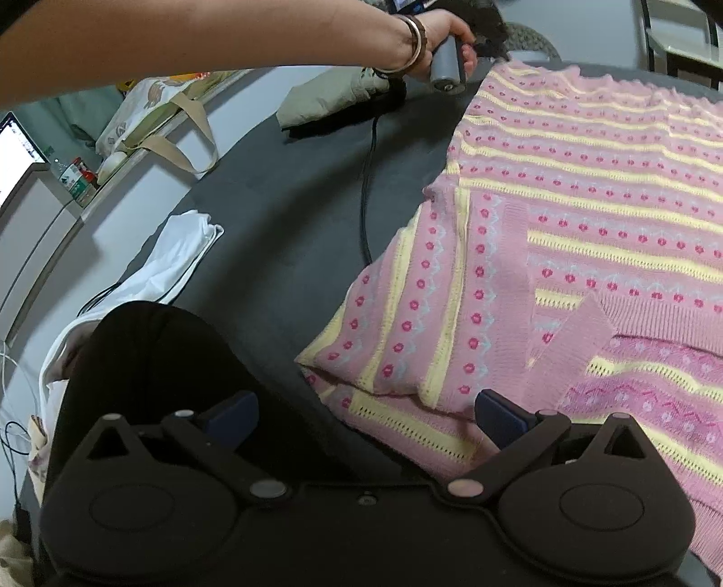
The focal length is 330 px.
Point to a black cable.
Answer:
(366, 190)

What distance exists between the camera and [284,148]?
505mm

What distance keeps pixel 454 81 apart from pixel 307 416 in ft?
0.964

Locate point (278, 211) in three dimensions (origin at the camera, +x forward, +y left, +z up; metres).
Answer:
(0.386, 0.105, 0.127)

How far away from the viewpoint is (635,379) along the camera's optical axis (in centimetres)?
13.7

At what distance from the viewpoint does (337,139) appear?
1.447 feet

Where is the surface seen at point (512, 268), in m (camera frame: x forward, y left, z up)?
(0.199, -0.093, 0.030)

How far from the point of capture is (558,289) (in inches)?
7.44

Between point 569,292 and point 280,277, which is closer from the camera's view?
point 569,292

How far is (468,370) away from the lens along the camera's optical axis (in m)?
0.180

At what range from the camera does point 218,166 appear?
24.53 inches

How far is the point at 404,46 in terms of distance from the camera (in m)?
0.213

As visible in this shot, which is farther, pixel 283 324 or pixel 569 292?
pixel 283 324

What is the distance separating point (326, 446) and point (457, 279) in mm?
137

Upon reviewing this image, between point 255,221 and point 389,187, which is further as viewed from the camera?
point 255,221

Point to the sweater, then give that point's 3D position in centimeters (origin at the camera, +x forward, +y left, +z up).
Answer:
(587, 235), at (19.8, -15.8, 5.7)

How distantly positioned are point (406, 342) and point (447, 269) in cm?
6.0

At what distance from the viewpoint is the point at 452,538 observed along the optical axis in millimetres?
45

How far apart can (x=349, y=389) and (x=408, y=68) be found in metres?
0.264
